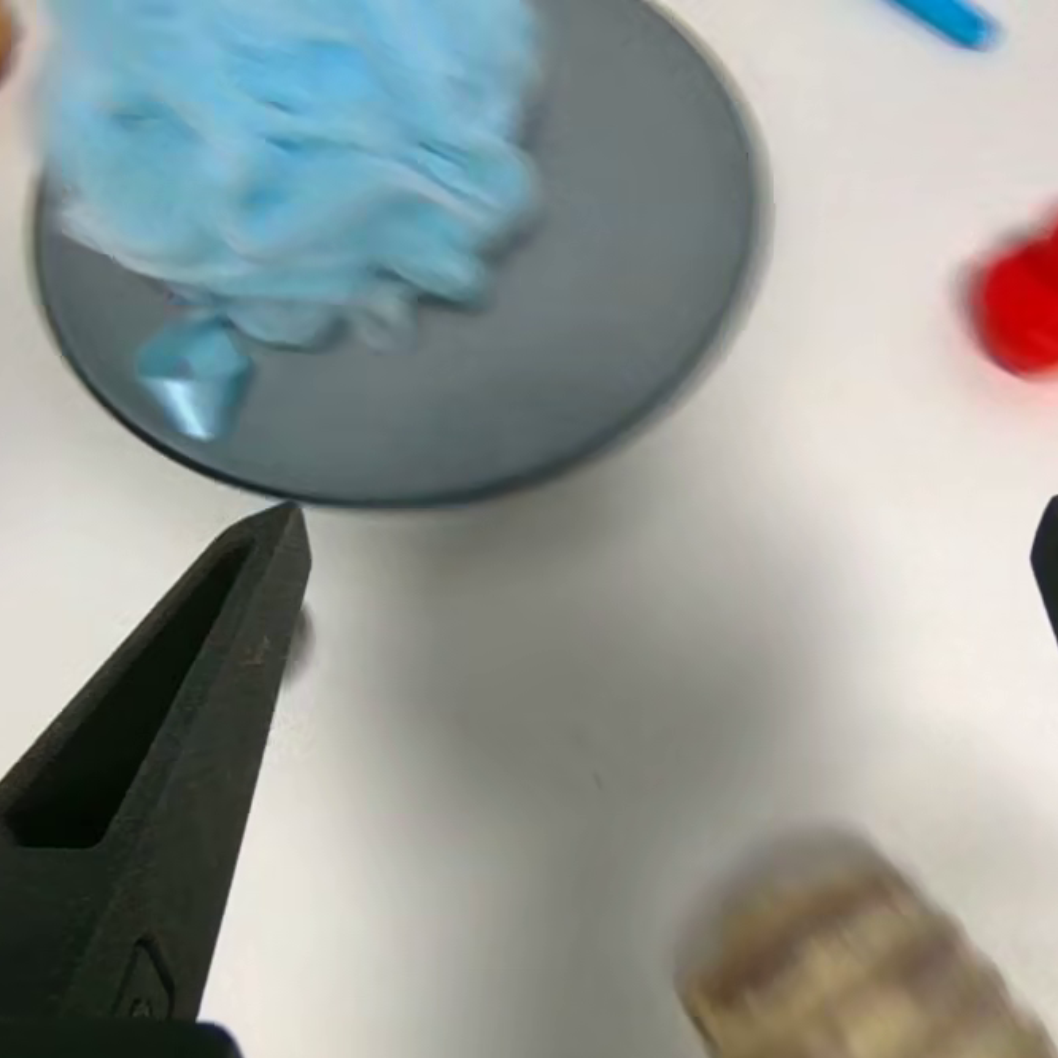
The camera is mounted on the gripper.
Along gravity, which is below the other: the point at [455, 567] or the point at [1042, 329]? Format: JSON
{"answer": "point at [455, 567]"}

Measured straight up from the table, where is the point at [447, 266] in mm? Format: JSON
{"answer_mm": 38}

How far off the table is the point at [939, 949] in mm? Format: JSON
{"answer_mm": 36}

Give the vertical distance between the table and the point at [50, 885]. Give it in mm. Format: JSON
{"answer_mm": 197}

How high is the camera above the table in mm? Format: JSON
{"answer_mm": 276}

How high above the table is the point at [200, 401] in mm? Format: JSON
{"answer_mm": 21}

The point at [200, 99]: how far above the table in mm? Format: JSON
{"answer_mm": 88}

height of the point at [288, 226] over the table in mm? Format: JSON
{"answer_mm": 67}

